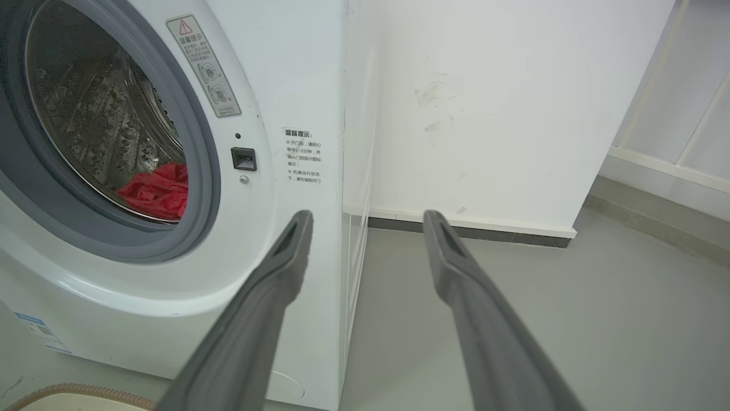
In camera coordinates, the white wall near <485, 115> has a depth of 0.768 meters.
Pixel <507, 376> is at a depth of 0.058 meters.
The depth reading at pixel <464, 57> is 0.704 meters.
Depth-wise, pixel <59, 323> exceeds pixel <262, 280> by 0.380 meters.
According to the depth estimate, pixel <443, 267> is 0.087 meters from the camera.
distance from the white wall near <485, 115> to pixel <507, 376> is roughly 0.820 meters
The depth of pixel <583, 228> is 1.049 meters.
